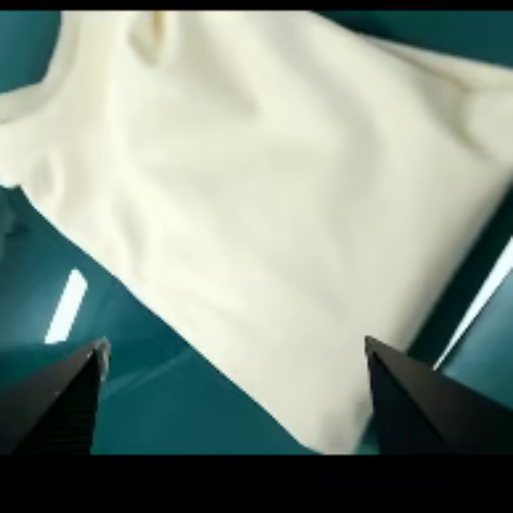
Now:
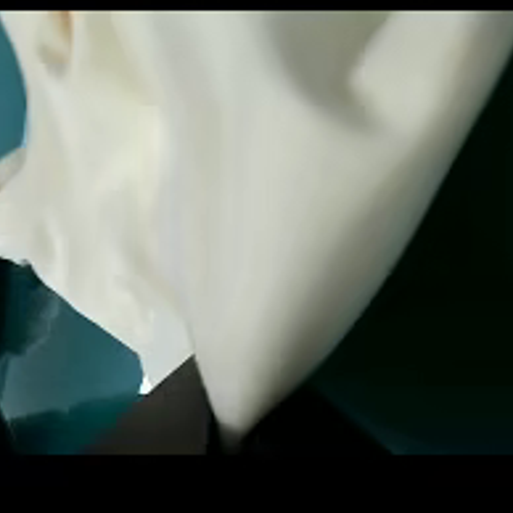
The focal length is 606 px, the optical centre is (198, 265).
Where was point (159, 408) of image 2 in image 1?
on the gripper
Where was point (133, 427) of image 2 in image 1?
on the gripper
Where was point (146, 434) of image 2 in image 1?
on the gripper
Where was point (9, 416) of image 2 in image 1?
out of view
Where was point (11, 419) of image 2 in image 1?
out of view
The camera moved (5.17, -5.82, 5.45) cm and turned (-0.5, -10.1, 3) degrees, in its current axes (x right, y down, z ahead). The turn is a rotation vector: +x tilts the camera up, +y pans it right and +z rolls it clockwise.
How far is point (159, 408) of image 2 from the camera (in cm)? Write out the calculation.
Match in image 1: it moves with the camera, so can't triangulate
Depth by eye: about 12.8 cm
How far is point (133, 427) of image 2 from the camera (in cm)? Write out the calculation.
Match in image 1: it moves with the camera, so can't triangulate
Depth by eye: about 11.7 cm
